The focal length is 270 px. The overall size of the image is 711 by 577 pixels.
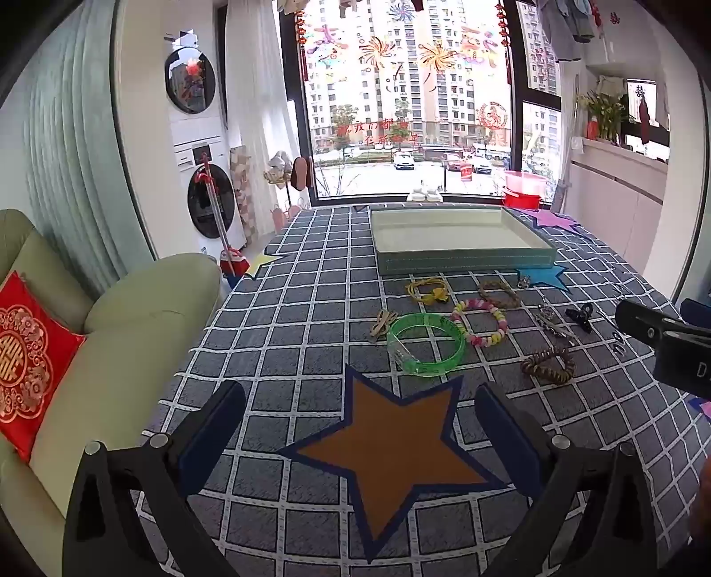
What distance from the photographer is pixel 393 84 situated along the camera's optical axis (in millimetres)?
1617

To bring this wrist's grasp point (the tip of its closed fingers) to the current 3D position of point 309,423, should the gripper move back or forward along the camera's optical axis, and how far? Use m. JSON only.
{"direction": "forward", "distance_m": 0.070}

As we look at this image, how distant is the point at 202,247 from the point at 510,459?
5.683ft

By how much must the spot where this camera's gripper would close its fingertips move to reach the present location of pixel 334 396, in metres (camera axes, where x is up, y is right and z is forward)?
(-0.044, -0.020, 0.091)

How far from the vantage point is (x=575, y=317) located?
0.258 metres

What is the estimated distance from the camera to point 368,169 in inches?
82.13

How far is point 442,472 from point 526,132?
99.12 inches

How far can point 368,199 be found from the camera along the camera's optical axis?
7.131 feet

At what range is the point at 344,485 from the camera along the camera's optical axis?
6.19 inches

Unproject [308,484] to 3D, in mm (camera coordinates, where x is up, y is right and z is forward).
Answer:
(-125, -35, 158)

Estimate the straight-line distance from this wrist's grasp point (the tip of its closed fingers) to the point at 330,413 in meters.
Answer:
0.097

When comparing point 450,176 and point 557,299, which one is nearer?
point 557,299

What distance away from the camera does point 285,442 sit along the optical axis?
187mm

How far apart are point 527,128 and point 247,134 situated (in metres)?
2.262

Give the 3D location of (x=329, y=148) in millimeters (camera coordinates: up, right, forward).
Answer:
(1275, -242, 1996)

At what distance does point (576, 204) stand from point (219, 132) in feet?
9.022

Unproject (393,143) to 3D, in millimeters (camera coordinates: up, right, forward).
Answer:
(1291, 279, 1931)

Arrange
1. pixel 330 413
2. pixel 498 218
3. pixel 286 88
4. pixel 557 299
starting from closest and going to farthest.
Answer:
pixel 330 413 < pixel 557 299 < pixel 498 218 < pixel 286 88

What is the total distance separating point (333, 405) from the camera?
8.46 inches

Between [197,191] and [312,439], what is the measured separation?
5.425ft

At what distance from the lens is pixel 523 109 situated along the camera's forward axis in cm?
150.6

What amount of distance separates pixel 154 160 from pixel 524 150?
2503 millimetres

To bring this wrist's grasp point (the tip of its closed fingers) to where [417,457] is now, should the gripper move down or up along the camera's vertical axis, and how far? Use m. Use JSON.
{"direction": "down", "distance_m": 0.075}

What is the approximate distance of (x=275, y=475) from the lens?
0.164 metres

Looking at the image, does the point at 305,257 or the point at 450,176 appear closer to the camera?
the point at 305,257

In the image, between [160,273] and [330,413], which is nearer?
[330,413]

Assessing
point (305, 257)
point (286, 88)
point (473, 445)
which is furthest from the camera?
point (286, 88)
